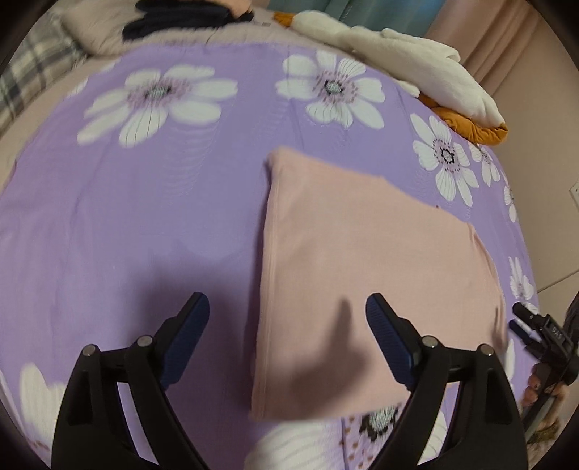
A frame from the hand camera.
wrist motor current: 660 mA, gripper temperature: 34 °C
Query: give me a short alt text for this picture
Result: black grippers near a folded pink cloth on a purple floral bedspread.
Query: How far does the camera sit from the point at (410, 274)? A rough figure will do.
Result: 8 inches
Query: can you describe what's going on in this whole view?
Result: a light pink piece of fabric lies partly folded on a purple bedspread with white flowers, with black gripper fingers in front of it. a rolled white cloth and something mustard-orange sit at the far edge, and there's a plaid pillow in the top left corner. another black gripper, and what looks like a hand, show at the right edge.
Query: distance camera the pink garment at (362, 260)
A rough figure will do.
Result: 8 inches
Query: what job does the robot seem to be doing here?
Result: folding a piece of cloth or clothing
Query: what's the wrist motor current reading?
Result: 660 mA
